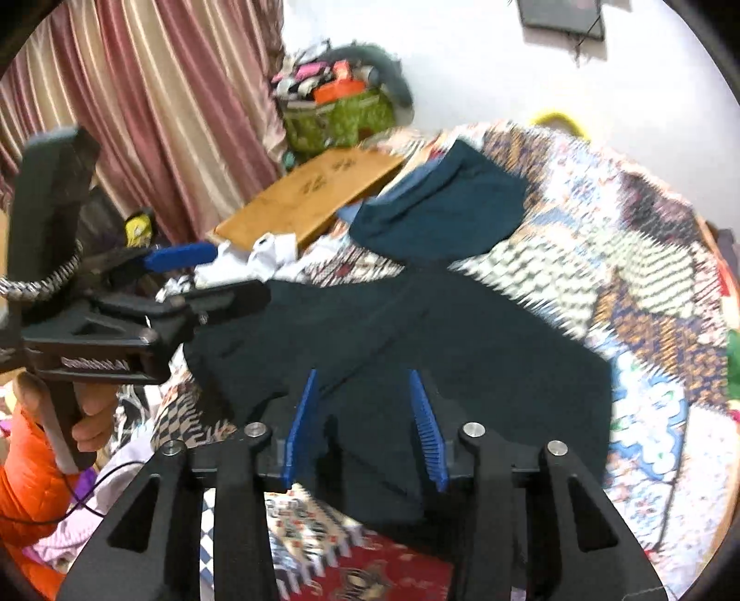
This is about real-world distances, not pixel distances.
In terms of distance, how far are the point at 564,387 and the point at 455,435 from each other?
0.16m

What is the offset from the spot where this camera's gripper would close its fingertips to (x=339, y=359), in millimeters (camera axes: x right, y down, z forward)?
(-19, 5, 94)

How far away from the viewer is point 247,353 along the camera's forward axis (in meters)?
0.25

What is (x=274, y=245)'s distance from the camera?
1.763 feet

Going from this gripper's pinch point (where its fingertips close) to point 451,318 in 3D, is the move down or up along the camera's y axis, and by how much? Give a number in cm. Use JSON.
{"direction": "up", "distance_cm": 2.6}

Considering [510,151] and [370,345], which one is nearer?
[370,345]

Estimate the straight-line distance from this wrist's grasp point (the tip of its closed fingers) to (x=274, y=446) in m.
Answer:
0.06

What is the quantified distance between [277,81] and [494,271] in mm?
1812

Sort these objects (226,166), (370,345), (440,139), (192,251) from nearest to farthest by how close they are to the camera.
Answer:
(192,251) < (370,345) < (440,139) < (226,166)

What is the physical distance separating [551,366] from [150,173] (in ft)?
5.51

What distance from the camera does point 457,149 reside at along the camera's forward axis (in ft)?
1.56

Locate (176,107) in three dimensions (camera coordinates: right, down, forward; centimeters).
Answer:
(-95.6, -103.3, 97.0)

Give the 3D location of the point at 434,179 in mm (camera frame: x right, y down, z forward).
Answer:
(136, -234, 479)

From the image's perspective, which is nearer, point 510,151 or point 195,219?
point 510,151

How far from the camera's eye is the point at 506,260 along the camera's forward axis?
0.31 meters

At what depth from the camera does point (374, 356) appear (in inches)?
8.60

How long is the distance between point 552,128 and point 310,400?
4.988 feet

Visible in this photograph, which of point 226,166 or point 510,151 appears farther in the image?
point 226,166

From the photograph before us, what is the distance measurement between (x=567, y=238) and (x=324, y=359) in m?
0.34

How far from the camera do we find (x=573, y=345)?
0.19m

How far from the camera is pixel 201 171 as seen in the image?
1.23m

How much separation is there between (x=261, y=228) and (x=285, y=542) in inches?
25.61

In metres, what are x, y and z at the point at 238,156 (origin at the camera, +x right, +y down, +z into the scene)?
(-0.690, -0.843, 1.347)

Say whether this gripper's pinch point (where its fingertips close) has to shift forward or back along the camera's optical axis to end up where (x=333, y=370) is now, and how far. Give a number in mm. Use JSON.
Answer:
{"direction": "forward", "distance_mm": 86}

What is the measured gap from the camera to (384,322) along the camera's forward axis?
0.802 feet

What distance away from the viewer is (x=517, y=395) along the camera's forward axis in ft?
0.56

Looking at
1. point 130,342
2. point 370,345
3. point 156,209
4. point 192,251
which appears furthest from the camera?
point 156,209
